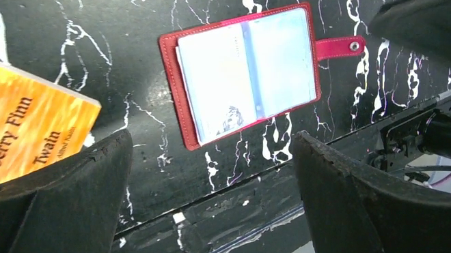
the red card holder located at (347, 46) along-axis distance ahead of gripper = 6.4 inches
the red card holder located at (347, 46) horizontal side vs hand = Right
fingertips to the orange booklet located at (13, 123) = 5.2 inches
